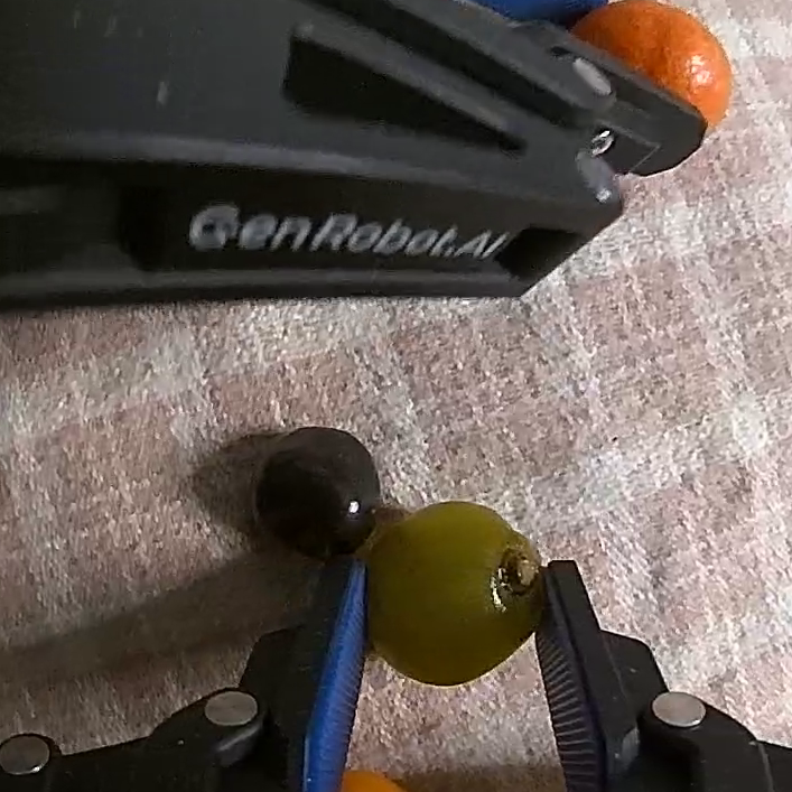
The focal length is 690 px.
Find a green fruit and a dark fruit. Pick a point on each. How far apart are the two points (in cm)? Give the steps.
Green fruit: pixel (455, 594), depth ~ 10.9 cm
Dark fruit: pixel (317, 505), depth ~ 12.0 cm
Offset across the image ~ 2.7 cm
Depth offset = 12.0 - 10.9 = 1.1 cm
Straight-line distance = sqrt(offset across the image**2 + depth offset**2) = sqrt(2.7**2 + 1.1**2) = 2.9 cm
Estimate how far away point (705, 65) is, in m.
0.122
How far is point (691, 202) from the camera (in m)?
0.153
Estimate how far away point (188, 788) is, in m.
0.063
